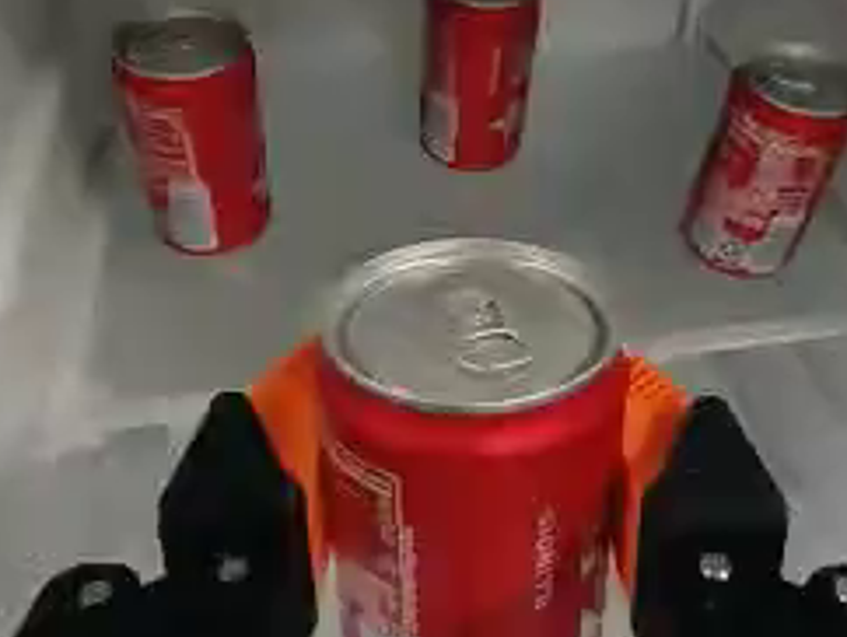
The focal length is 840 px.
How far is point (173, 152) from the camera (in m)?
0.351
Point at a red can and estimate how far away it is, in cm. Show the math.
Position in the image: (484, 5)
Opposite edges: (423, 60), (528, 66)
Size in pixels = sqrt((528 - 423)^2 + (66 - 60)^2) = 105 px
Physical size ≈ 5.2 cm
Depth = focal length * physical size / size in pixels = 840 * 5.2 / 105 = 41.6 cm
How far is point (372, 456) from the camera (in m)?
0.136
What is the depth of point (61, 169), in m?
0.357
